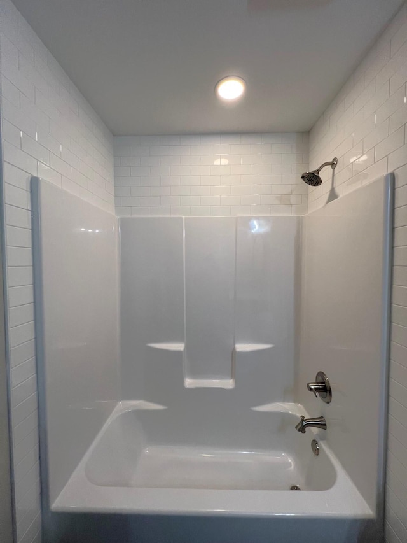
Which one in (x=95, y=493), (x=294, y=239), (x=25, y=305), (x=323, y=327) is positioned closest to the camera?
(x=25, y=305)

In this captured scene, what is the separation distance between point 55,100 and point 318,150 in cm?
151

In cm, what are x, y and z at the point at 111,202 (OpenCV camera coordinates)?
(-66, -50, 181)

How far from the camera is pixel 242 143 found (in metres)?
1.82

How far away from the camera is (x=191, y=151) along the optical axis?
6.02 ft

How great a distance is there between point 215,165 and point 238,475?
2103 mm

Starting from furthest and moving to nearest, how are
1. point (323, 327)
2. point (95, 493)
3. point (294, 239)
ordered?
1. point (294, 239)
2. point (323, 327)
3. point (95, 493)

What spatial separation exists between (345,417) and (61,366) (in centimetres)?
132

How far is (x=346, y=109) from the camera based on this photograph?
1286 mm

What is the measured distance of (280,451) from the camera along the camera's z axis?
174 centimetres

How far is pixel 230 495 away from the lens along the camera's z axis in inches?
42.5

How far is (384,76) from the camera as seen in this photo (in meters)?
1.00

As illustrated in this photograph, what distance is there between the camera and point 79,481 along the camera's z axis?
3.78 ft

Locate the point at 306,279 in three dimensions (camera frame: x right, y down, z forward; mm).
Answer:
(700, 56, 1718)

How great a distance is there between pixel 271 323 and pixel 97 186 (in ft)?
4.89

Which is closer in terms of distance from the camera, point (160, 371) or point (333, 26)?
point (333, 26)

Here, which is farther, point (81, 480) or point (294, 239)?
point (294, 239)

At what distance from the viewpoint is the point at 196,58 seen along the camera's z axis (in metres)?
1.12

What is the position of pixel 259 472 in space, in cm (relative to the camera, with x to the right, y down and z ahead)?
(37, 130, 164)

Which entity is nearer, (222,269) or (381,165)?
(381,165)

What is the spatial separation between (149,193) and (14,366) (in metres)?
1.37

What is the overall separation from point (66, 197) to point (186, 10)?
0.86 meters

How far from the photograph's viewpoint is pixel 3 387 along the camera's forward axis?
0.84 meters
